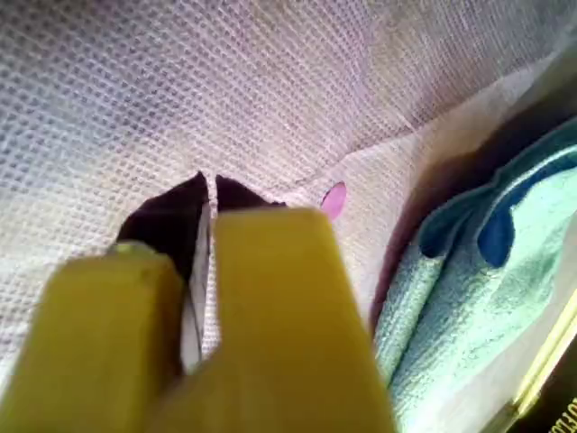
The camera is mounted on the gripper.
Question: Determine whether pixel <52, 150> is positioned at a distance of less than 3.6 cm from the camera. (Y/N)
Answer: N

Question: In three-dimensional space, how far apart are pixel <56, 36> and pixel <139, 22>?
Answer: Best guess: 1.3 cm.

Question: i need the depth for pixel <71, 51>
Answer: Maybe 7.3 cm.

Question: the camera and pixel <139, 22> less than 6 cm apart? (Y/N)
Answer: N

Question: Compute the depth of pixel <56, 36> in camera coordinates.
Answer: Approximately 7.0 cm.

